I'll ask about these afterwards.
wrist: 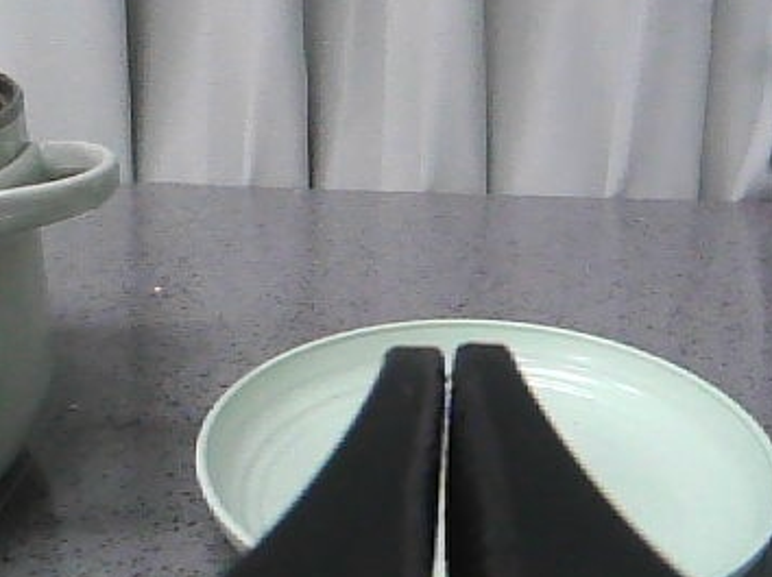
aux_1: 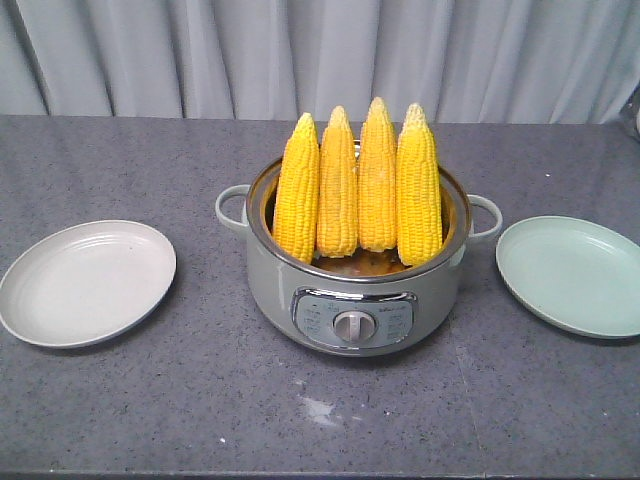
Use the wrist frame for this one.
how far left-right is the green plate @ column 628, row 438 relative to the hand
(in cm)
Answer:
7.0 to the right
